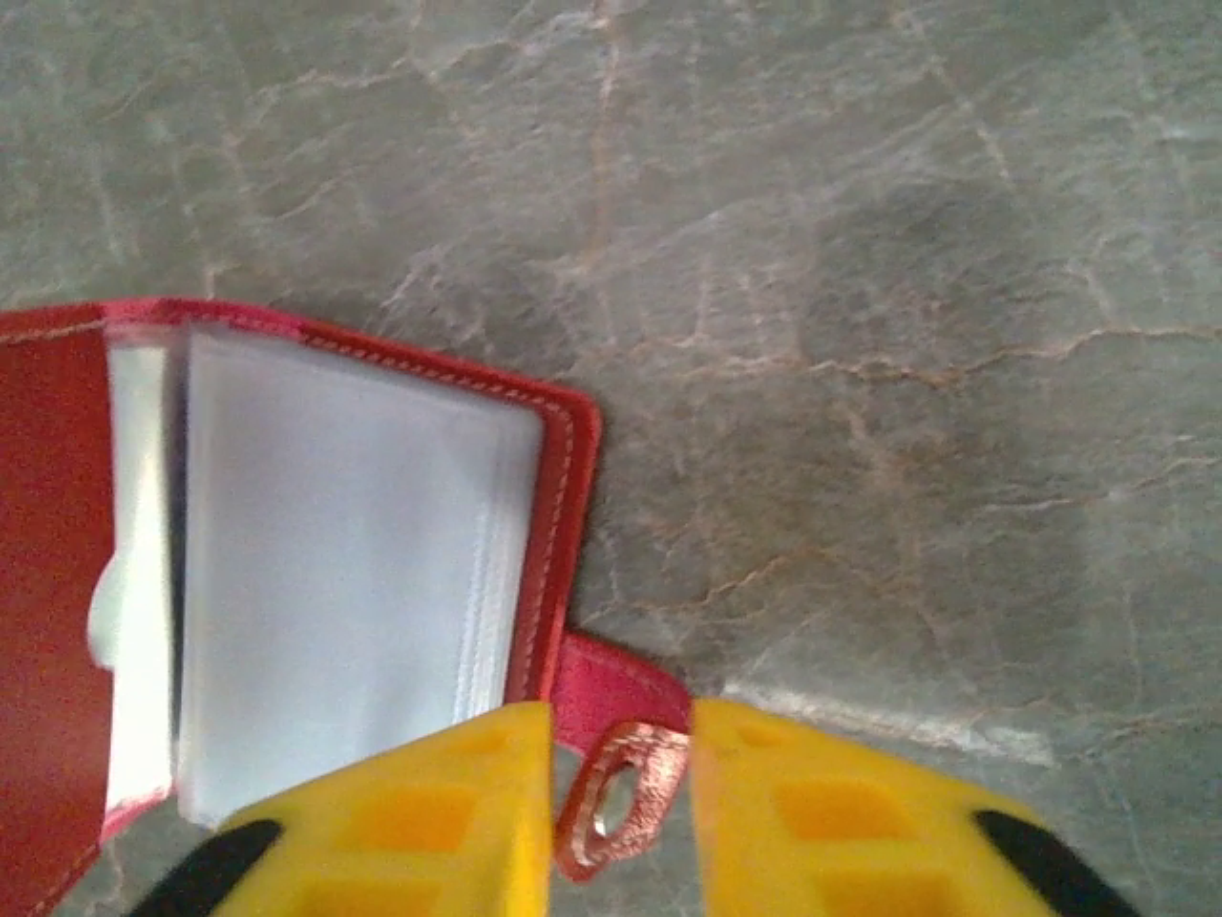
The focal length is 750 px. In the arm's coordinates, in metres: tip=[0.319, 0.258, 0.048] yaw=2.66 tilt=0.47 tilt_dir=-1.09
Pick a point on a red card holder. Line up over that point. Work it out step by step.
Red card holder: pixel (58, 478)
Going straight down, the gripper lands at: (692, 637)
Gap right in the picture ≈ -0.089 m
Gap up in the picture ≈ 0.027 m
Picture right, in the arm's axes = (cos(yaw), sin(yaw)) = (cos(2.66), sin(2.66)) = (-0.886, 0.463)
Picture up, in the arm's axes = (-sin(yaw), cos(yaw)) = (-0.463, -0.886)
Move = gap right × picture right + gap up × picture up = -0.089 × (-0.886, 0.463) + 0.027 × (-0.463, -0.886) = (0.066, -0.065) m
Target = tip + move = (0.319, 0.258) + (0.066, -0.065) = (0.385, 0.193) m
Length of the move = √(0.066² + (-0.065)²) = 0.093 m
Lined up before the move (within 0.02 m)? 0.093 ≥ 0.02, so no
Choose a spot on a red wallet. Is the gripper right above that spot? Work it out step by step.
Red wallet: pixel (358, 383)
Going straight down, the gripper lands at: (692, 637)
Gap right in the picture ≈ -0.053 m
Gap up in the picture ≈ 0.040 m
Picture right, in the arm's axes = (cos(yaw), sin(yaw)) = (cos(2.66), sin(2.66)) = (-0.886, 0.463)
Picture up, in the arm's axes = (-sin(yaw), cos(yaw)) = (-0.463, -0.886)
Move = gap right × picture right + gap up × picture up = -0.053 × (-0.886, 0.463) + 0.040 × (-0.463, -0.886) = (0.028, -0.060) m
Target = tip + move = (0.319, 0.258) + (0.028, -0.060) = (0.347, 0.198) m
Length of the move = √(0.028² + (-0.060)²) = 0.066 m
Lined up (within 0.02 m)? 0.066 ≥ 0.02, so no
